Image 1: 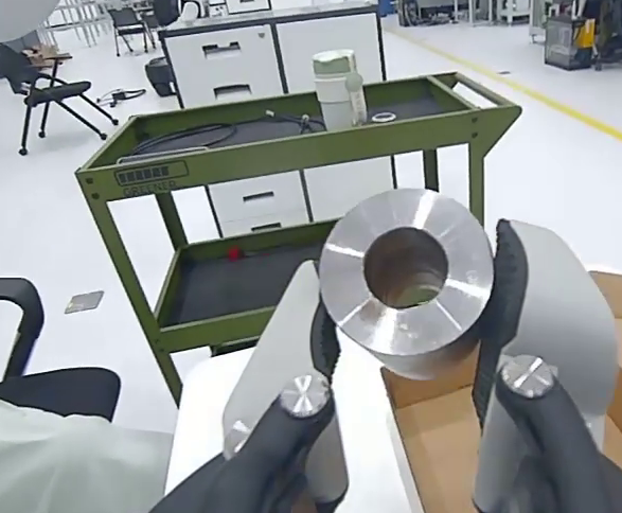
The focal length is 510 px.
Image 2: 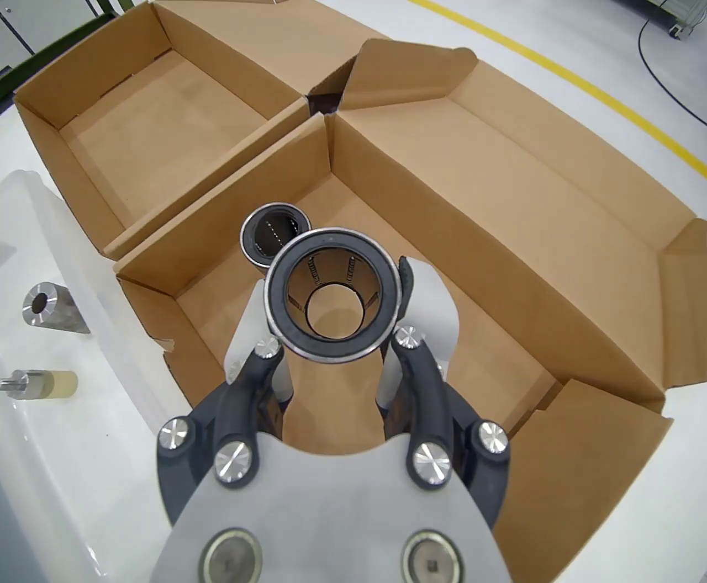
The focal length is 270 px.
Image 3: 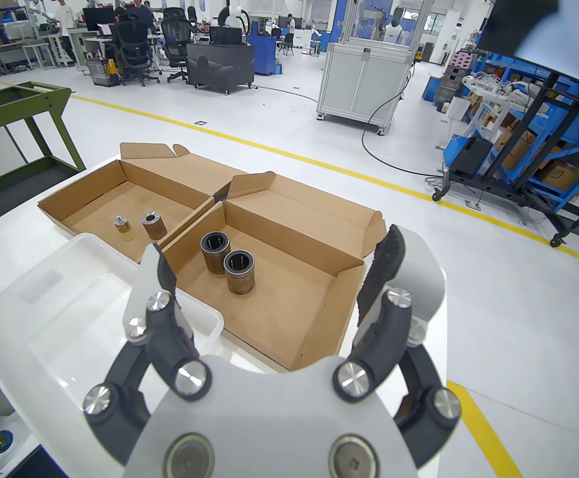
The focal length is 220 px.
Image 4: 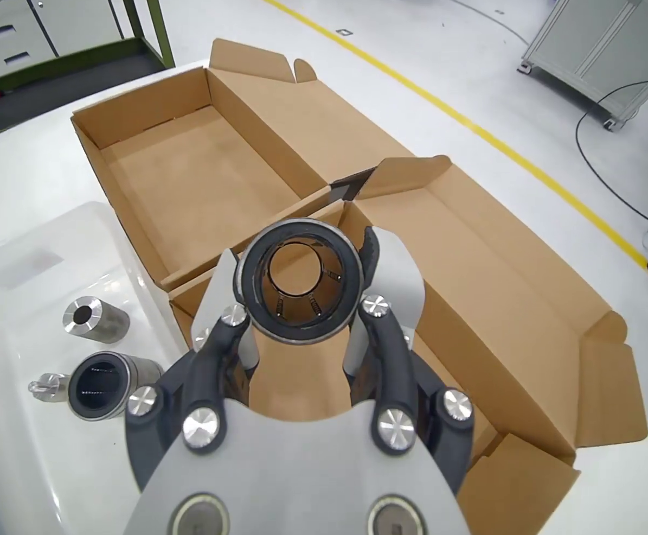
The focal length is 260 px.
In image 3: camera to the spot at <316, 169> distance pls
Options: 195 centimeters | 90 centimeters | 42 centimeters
195 centimeters
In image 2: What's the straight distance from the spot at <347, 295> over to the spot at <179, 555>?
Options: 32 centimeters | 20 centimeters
20 centimeters
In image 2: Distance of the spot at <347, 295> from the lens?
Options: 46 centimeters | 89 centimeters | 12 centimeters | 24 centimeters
24 centimeters
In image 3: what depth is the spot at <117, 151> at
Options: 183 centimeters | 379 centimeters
183 centimeters
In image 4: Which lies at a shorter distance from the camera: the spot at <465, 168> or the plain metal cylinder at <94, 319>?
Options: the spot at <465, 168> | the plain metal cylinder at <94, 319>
the plain metal cylinder at <94, 319>
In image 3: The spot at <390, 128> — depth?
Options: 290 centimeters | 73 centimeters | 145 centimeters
290 centimeters
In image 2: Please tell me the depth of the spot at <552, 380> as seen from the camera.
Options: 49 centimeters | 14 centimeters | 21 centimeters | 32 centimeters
21 centimeters
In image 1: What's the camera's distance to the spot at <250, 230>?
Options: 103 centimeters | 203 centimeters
203 centimeters
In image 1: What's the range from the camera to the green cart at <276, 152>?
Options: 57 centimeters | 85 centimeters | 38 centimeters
85 centimeters
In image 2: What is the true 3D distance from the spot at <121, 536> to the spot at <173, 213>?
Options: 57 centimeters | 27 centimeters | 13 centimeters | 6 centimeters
27 centimeters
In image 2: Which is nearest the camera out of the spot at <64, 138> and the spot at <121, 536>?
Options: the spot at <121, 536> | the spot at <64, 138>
the spot at <121, 536>
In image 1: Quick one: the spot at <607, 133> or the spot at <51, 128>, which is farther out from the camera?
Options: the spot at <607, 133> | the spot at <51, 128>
the spot at <51, 128>
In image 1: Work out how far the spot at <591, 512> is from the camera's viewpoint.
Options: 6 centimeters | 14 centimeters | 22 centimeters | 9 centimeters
6 centimeters
